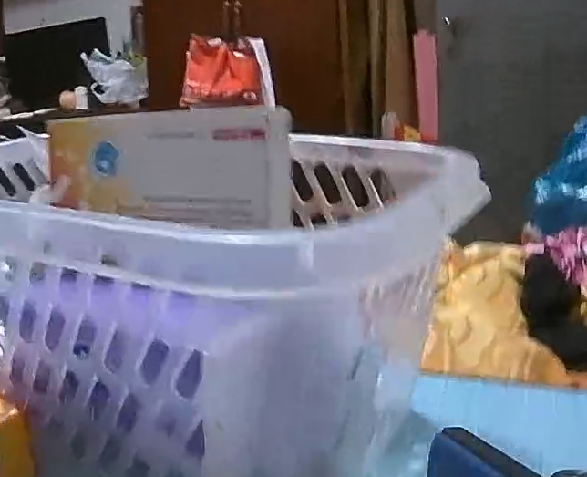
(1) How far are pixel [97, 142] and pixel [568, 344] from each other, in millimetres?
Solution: around 854 mm
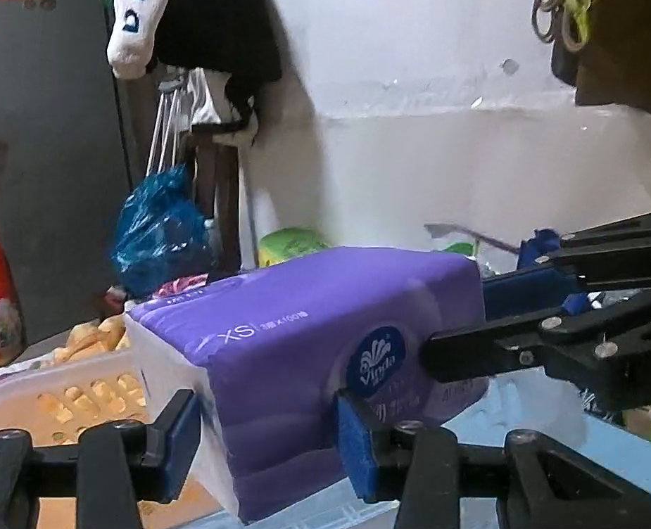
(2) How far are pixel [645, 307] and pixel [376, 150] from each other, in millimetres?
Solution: around 1076 mm
